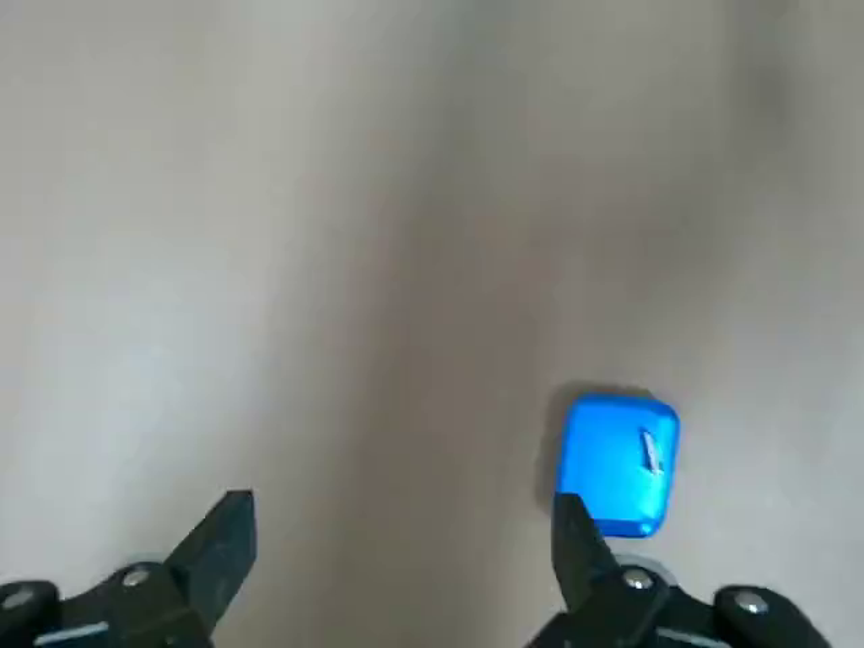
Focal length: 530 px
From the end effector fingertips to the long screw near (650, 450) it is 26.9 cm.
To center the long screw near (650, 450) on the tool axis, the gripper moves 15.7 cm to the right and 6.0 cm down.
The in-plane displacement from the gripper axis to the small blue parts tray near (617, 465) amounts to 13.4 cm to the right and 7.1 cm down.
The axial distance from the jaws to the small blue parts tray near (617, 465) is 20.9 cm.
